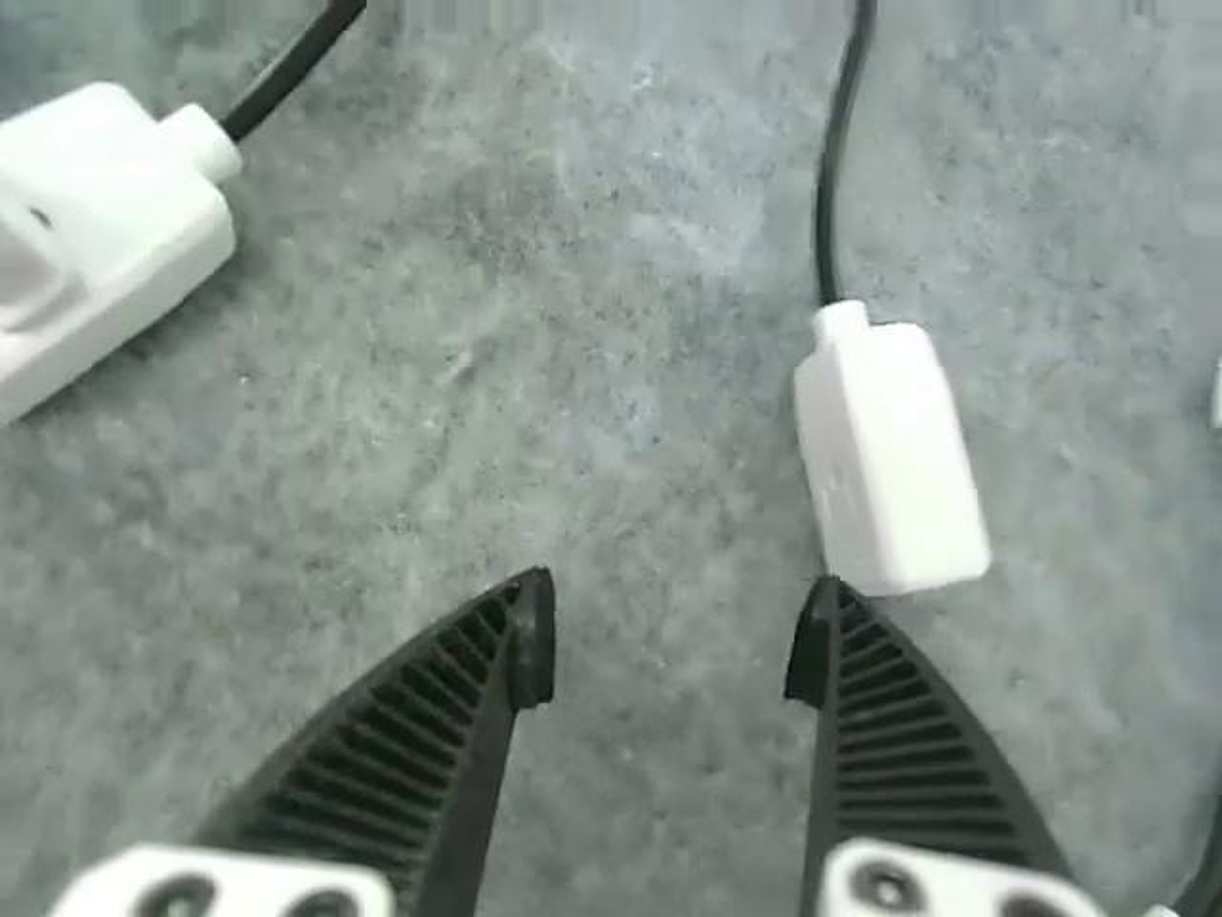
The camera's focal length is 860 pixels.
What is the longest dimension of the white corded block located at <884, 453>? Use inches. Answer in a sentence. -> A ruler laid along the white corded block located at <884, 453> would read about 2.3 in.
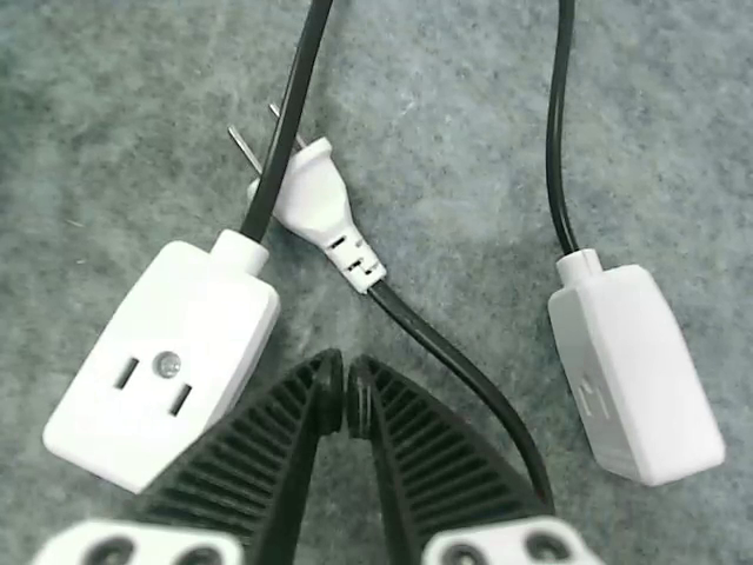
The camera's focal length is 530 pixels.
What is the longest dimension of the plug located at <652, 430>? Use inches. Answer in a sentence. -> A ruler laid along the plug located at <652, 430> would read about 2.3 in.
